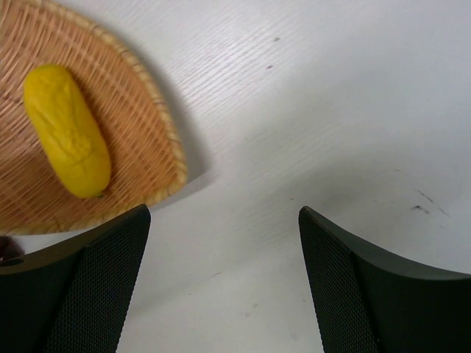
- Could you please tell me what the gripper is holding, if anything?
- Nothing, it's empty
- Please say if the bowl at <140, 129> is on the left or right of the tool.
- left
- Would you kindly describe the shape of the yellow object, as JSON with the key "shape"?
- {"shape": "elongated with rounded ends"}
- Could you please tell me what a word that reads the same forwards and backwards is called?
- A word that reads the same in both directions is called a palindrome.
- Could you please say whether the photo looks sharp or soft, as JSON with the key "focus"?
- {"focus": "soft"}
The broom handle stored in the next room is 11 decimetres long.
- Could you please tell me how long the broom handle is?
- The broom handle is 11 decimetres long.
